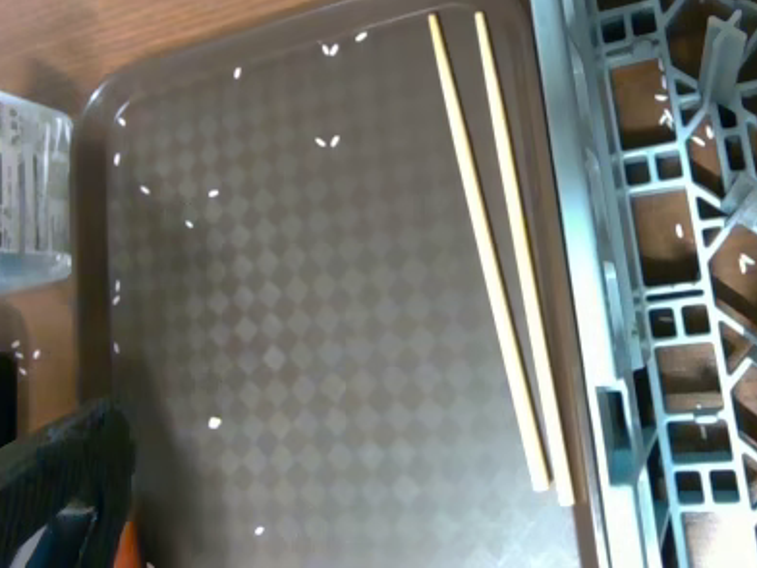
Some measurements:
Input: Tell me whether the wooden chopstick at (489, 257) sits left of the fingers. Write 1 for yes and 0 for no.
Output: 0
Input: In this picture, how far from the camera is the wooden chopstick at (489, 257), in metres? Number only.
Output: 0.302
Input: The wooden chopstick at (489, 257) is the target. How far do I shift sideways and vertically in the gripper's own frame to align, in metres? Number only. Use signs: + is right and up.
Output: [0.011, -0.072]
